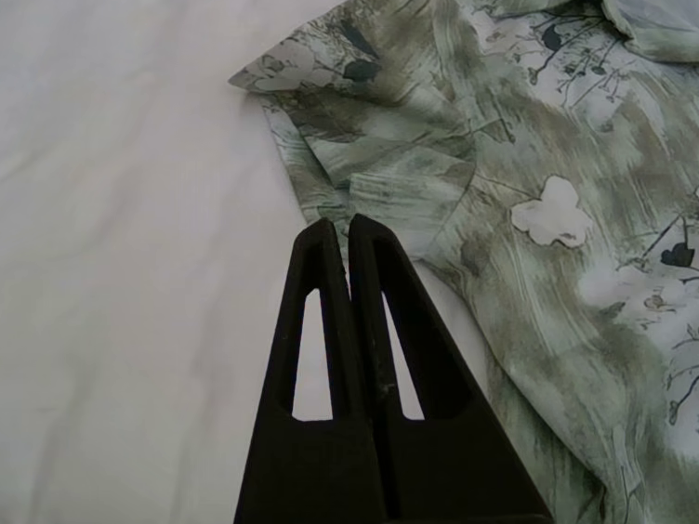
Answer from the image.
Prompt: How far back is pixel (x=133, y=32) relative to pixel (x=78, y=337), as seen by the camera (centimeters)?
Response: 11.8cm.

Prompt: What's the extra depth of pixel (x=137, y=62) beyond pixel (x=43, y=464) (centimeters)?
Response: 13.2cm.

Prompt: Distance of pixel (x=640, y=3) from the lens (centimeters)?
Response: 44.3cm.

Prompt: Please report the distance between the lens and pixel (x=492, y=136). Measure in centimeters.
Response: 37.0cm.

